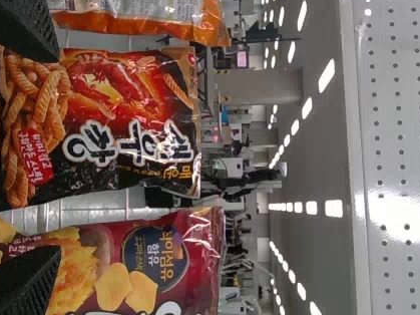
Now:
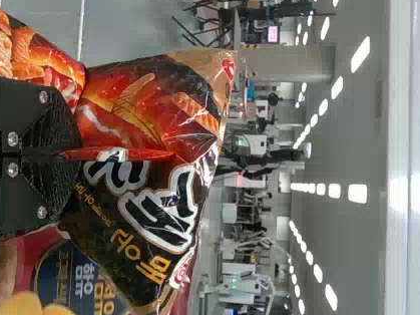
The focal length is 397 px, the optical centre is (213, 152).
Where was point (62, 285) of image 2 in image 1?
[140, 258]
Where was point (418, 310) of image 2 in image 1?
[376, 262]
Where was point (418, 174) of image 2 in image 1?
[369, 170]
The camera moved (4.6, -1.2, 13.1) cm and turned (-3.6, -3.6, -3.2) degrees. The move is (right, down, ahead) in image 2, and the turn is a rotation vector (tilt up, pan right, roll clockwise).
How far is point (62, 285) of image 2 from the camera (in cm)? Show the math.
In image 1: (140, 258)
Lens distortion: small
Without the rotation = (140, 258) rotated by (3.6, 3.6, 3.2) degrees = (161, 227)
Parallax in x = 161 - 62 = 99 px
Pixels from centre = 161 - 213 = -52 px
Depth = (focal length × move right - pixels from centre × move ahead) / parallax = (397 × 4.6 - (-52) × 13.1) / 99 = (1826.2 - (-681.2)) / 99 = 2507.4 / 99 = 25.3 cm
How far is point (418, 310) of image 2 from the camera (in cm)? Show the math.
In image 1: (376, 262)
Lens distortion: small
Without the rotation = (376, 262) rotated by (3.6, 3.6, 3.2) degrees = (397, 248)
Parallax in y = 248 - 310 = -62 px
Pixels from centre = 248 - 152 = 96 px
Depth = (focal length × move down - pixels from centre × move ahead) / parallax = (397 × (-1.2) - 96 × 13.1) / (-62) = (-476.4 - 1257.6) / (-62) = -1734 / (-62) = 28.0 cm
